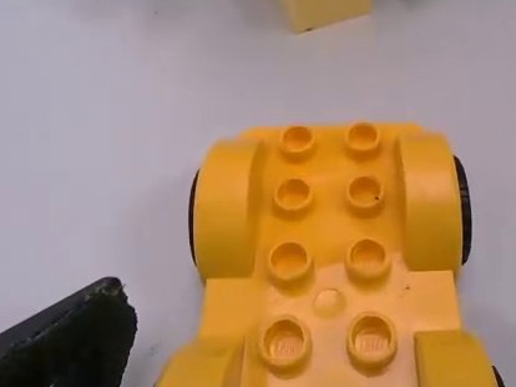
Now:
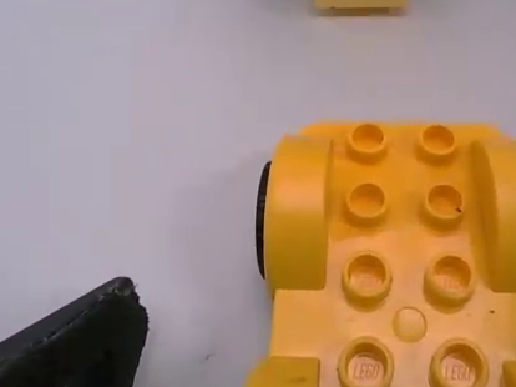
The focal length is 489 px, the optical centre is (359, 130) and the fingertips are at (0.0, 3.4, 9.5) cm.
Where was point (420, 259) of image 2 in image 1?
[341, 244]
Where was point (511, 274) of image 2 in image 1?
[421, 252]
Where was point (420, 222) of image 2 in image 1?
[342, 212]
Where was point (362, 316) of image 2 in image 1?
[286, 299]
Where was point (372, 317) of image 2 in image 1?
[296, 299]
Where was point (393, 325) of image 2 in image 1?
[314, 305]
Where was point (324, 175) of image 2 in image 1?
[250, 173]
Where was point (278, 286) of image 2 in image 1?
[208, 276]
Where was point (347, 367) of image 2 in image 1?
[268, 344]
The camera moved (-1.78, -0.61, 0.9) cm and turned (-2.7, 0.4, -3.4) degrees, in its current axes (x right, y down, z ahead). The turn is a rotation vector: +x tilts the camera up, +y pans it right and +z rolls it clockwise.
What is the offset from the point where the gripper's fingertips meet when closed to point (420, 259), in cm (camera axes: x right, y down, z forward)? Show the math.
In image 1: (341, 244)
Lens distortion: small
With the camera's turn undone = (341, 244) rotated by (2.7, -0.4, 3.4) degrees = (332, 219)
Parallax in x = 332 - 420 = -88 px
Pixels from centre = 332 - 359 = -27 px
Depth = (focal length · move right - pixels from centre · move ahead) / parallax = (489 · (-1.78) - (-27) · 0.9) / (-88) = (-870.42 - (-24.3)) / (-88) = -846.12 / (-88) = 9.6 cm
Right of the camera = (x - centre x) · depth / focal length = (420 - 359) · 9.6 / 489 = 1.2 cm
Down from the camera = (y - centre y) · depth / focal length = (259 - 130) · 9.6 / 489 = 2.5 cm
From the fingertips = (right, down, depth) - fingertips = (1.2, 2.5, 9.6) - (0.0, 3.4, 9.5) = (1.2, -0.9, 0.1) cm
Between the fingers? maybe
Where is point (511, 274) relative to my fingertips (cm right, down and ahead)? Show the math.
In image 1: (421, 252)
Lens distortion: small
With the camera's turn undone = (421, 252) rotated by (2.7, -0.4, 3.4) degrees = (410, 231)
Parallax in x = 410 - 511 = -101 px
Pixels from centre = 410 - 359 = 51 px
Depth = (focal length · move right - pixels from centre · move ahead) / parallax = (489 · (-1.78) - 51 · 0.9) / (-101) = (-870.42 - 45.9) / (-101) = -916.32 / (-101) = 9.1 cm
Right of the camera = (x - centre x) · depth / focal length = (511 - 359) · 9.1 / 489 = 2.8 cm
Down from the camera = (y - centre y) · depth / focal length = (274 - 130) · 9.1 / 489 = 2.7 cm
From the fingertips = (right, down, depth) - fingertips = (2.8, 2.7, 9.1) - (0.0, 3.4, 9.5) = (2.8, -0.7, -0.4) cm
Between the fingers? maybe
